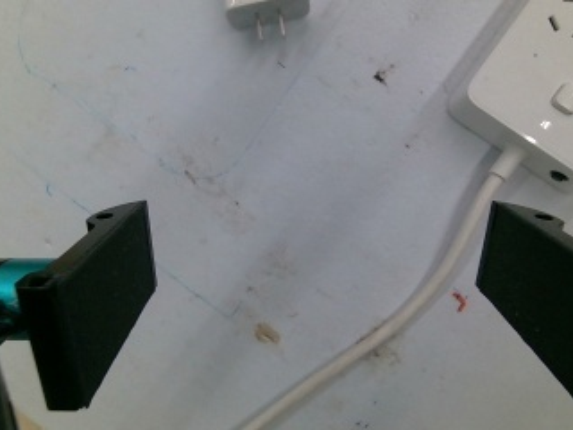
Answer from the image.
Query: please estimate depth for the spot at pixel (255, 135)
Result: Around 23.3 centimeters.
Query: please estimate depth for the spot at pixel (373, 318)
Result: Around 22.6 centimeters.
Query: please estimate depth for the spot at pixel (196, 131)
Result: Around 23.6 centimeters.
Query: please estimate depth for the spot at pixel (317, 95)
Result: Around 22.9 centimeters.
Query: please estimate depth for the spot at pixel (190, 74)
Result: Around 23.7 centimeters.
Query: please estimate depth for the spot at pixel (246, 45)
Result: Around 23.4 centimeters.
